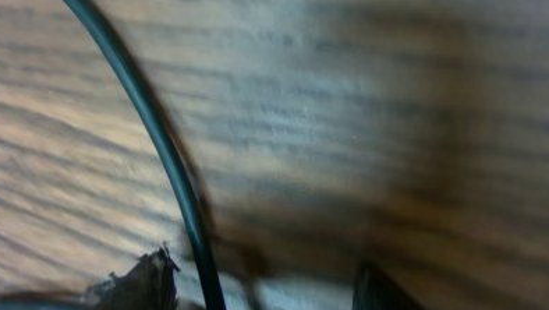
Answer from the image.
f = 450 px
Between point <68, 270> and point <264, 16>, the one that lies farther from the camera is point <68, 270>.
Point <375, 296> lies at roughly 8.0 cm from the camera.
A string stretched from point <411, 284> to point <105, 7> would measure 9.0 cm.
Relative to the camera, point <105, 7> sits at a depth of 9.9 cm.
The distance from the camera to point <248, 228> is 10.4 cm.
